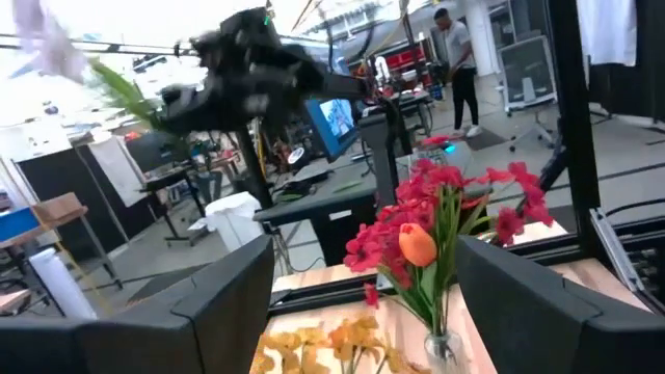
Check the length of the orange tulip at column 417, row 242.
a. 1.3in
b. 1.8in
b
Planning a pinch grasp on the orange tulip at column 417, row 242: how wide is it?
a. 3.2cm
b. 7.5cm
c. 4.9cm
a
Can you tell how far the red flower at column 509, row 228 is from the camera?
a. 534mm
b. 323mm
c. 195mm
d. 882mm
b
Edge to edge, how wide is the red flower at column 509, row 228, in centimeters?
2.4cm
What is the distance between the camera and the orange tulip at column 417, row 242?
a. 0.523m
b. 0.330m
b
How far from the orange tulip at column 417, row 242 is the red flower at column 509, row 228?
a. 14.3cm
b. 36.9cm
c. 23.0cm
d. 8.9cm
d
